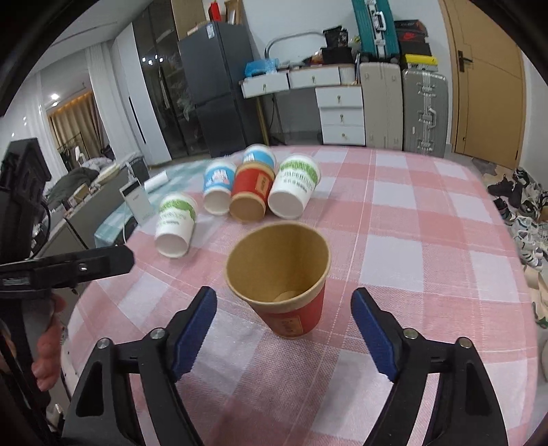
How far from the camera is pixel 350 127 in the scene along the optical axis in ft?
4.652

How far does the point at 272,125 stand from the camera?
2.030 meters

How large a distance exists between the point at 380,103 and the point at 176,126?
2.221 meters

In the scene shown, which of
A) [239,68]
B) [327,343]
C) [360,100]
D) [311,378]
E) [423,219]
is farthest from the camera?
[239,68]

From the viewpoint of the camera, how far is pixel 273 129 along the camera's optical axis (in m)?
2.054

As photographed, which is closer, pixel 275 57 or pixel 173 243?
pixel 173 243

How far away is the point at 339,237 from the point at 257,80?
5.555ft

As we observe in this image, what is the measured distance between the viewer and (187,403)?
0.443 feet

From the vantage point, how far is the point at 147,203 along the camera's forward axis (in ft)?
1.881

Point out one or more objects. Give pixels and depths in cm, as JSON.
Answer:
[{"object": "red paper cup", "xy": [291, 309], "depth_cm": 12.3}, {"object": "pink checked tablecloth", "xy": [411, 213], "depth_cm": 27.2}]

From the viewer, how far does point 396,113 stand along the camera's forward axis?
1.163 metres

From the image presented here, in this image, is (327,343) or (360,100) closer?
(327,343)

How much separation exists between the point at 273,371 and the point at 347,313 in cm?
8.7

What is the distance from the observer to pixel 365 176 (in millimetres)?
372

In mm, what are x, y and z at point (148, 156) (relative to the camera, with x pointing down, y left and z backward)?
(-1219, 2041, -2538)

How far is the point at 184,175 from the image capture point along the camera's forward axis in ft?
2.795

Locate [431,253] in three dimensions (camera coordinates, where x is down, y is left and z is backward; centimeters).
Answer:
(1.9, -18.2, -21.2)

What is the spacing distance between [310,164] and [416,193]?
0.631 ft
